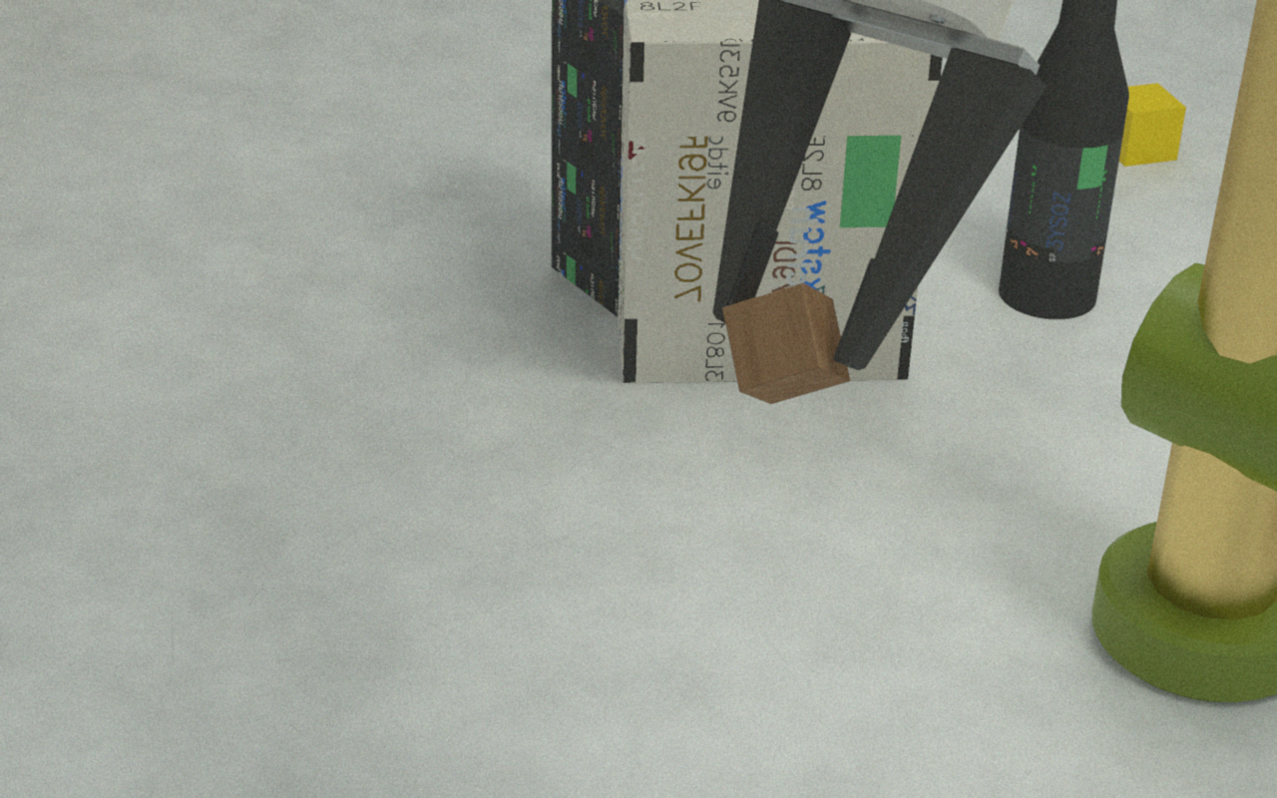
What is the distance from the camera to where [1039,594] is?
1081mm

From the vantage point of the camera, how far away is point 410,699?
1.004 m

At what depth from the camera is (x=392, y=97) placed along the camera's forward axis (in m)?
1.546

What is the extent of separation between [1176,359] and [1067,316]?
35.2 cm

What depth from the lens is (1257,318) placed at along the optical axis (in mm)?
926

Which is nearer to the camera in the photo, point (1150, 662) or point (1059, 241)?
point (1150, 662)

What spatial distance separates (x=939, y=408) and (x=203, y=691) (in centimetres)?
45.0

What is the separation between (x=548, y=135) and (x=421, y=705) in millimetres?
597

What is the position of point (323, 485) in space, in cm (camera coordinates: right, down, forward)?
(-16.7, 4.6, 114.6)

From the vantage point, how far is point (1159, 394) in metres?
0.964

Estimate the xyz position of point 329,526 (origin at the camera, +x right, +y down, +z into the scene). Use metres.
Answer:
(-0.159, 0.066, 1.115)

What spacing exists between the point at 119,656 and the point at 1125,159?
787 mm

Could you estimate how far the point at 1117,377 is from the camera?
125.3cm

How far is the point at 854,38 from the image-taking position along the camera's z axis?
44.52 inches

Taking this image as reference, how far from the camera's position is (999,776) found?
0.969 m

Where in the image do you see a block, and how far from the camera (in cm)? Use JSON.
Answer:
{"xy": [785, 343], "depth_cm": 66.2}

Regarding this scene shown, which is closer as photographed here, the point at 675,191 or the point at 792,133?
the point at 792,133

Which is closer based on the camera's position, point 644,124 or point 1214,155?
point 644,124
